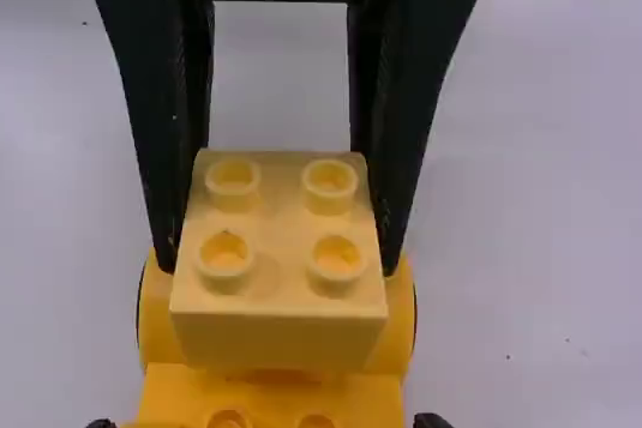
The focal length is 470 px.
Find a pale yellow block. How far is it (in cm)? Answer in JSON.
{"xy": [280, 255], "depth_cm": 7.4}
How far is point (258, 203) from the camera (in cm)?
8.0
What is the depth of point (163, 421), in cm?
8.7
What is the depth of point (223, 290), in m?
0.070
